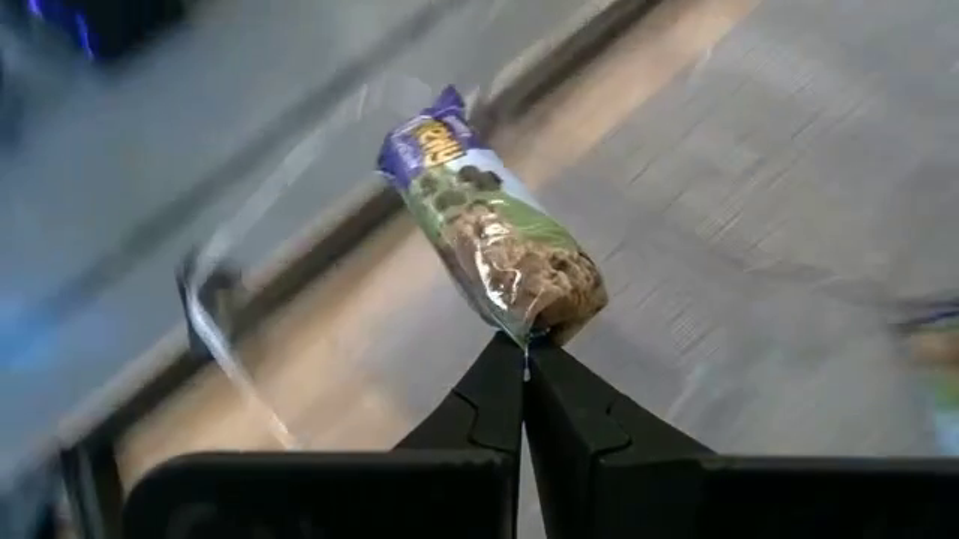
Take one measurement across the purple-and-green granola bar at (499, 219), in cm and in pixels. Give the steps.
True span ≈ 2.8 cm
Edge pixels: (444, 263), (531, 194)
Span in pixels = √((531 − 444)² + (263 − 194)²) = 111 px
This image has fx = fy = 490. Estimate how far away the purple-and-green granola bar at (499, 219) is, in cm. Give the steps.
Depth = focal length × true span ÷ span in pixels = 490 × 2.8 ÷ 111 = 12.4 cm
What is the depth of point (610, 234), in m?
0.297
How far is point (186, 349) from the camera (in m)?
0.331
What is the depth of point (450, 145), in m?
0.136
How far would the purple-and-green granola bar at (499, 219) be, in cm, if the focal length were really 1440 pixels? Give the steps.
Depth = focal length × true span ÷ span in pixels = 1440 × 2.8 ÷ 111 = 36.3 cm
